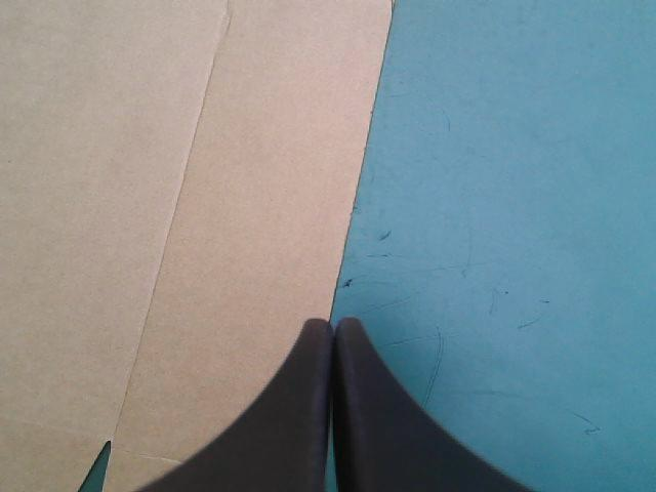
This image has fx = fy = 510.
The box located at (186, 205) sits 11.2 inches from the camera.
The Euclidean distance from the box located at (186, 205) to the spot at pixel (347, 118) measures 4.1 inches.
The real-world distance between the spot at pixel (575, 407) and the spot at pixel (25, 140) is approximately 13.1 inches.
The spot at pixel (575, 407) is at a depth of 10.0 inches.
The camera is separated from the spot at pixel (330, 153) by 11.3 inches.
